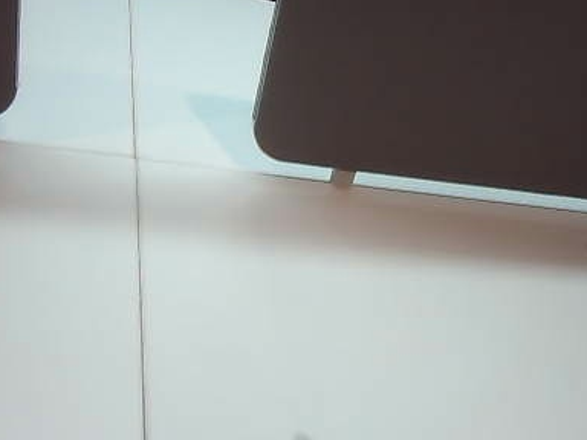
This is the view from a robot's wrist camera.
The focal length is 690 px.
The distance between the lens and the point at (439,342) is 50.7 cm.
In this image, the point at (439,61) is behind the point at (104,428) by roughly 26.0 cm.
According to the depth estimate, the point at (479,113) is 67.5 cm from the camera.
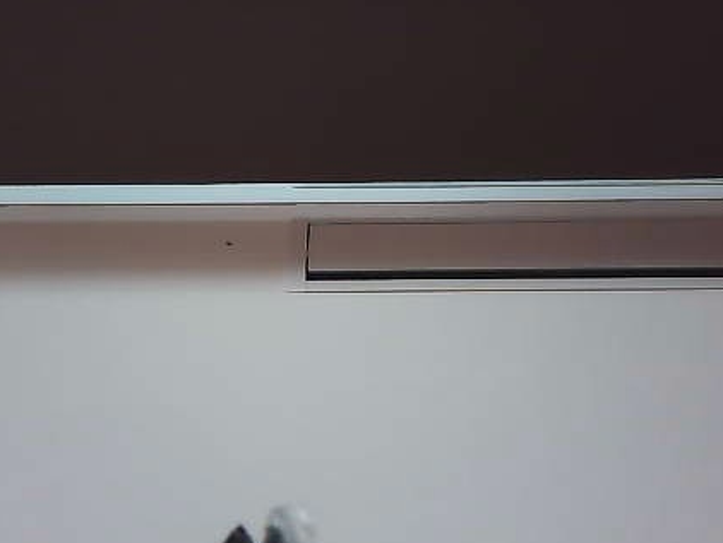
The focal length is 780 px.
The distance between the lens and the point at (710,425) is 39.3 cm.
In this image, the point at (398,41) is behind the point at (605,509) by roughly 22.3 cm.
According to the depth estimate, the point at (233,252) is 55.7 cm from the camera.
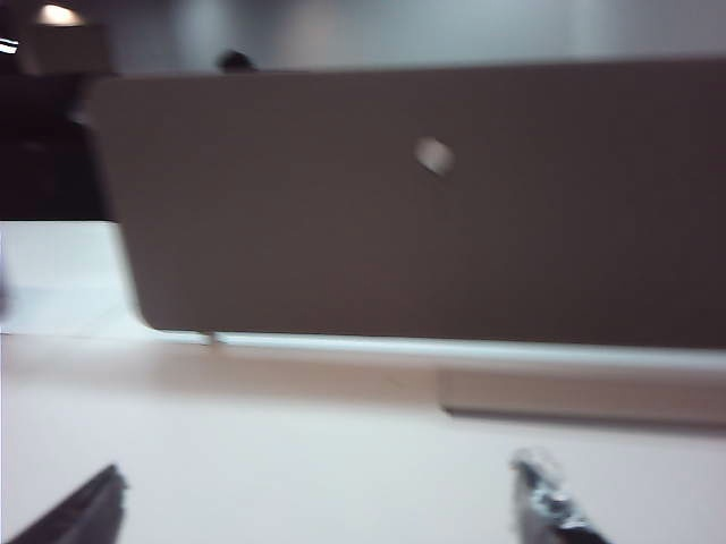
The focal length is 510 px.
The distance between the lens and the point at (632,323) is 60.8 cm.
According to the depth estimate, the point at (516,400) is 58.4 cm from the camera.
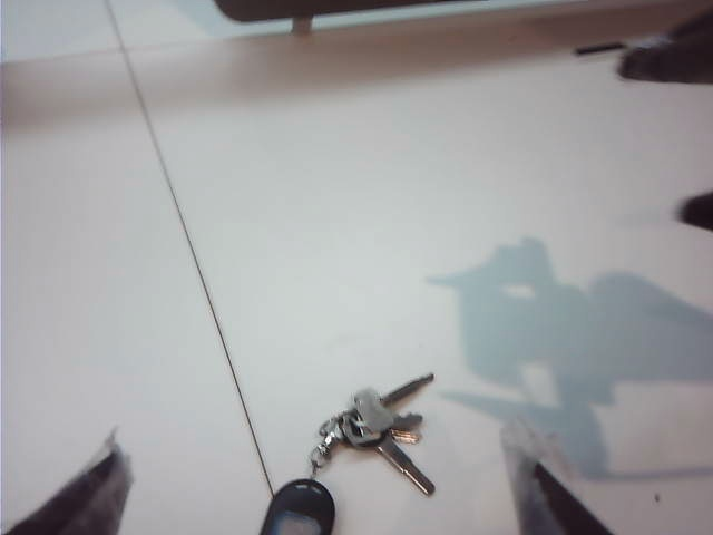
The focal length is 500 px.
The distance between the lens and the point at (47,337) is 32.3 cm.
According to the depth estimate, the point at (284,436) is 29.9 cm from the camera.
